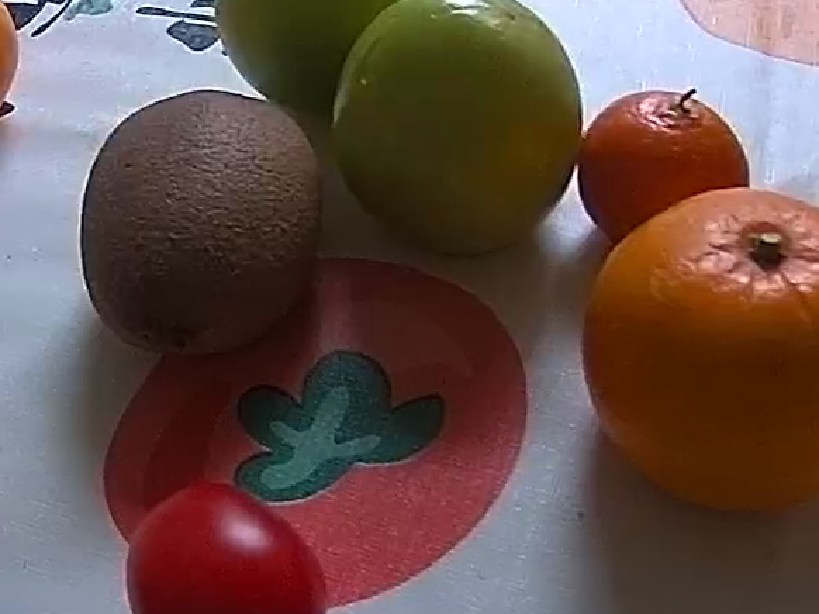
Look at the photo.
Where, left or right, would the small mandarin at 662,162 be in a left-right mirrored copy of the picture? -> Left
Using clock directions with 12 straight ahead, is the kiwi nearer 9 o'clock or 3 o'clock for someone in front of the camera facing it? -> 3 o'clock
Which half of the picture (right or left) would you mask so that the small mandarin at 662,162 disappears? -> Right
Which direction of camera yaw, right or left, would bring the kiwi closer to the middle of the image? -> Left
